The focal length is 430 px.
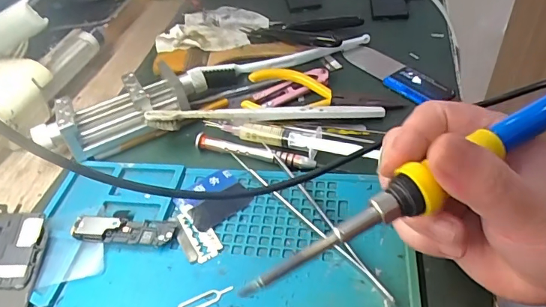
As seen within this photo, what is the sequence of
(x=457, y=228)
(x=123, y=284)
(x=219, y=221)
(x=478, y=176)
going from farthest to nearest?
(x=219, y=221), (x=123, y=284), (x=457, y=228), (x=478, y=176)

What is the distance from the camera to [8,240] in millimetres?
266

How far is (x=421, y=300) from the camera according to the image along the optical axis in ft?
0.750

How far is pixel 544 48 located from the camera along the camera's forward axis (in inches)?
38.85

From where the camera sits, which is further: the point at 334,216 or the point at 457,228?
the point at 334,216

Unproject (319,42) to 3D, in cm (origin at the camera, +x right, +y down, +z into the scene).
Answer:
(4.3, -10.3, 39.7)

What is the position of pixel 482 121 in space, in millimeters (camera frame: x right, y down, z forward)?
(98, -15, 199)

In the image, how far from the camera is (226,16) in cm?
46.4

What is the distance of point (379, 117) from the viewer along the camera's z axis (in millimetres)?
336

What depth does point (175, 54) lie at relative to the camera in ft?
1.409

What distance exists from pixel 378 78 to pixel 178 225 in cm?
21.9

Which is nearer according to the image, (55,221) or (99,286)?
(99,286)

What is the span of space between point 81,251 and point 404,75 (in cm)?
28.9

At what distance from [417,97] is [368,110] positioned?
4.8 centimetres

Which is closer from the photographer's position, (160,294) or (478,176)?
(478,176)

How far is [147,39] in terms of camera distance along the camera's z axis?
0.491 m

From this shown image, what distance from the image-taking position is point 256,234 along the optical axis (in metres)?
0.274

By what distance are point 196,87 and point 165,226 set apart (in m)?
0.135

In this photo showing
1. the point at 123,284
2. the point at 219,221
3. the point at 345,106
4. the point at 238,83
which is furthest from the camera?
the point at 238,83

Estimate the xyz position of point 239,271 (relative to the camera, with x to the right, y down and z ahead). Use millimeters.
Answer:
(-20, 70, 254)

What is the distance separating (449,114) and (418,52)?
0.219 meters

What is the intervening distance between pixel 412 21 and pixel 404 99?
0.414 ft

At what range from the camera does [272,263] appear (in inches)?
10.12
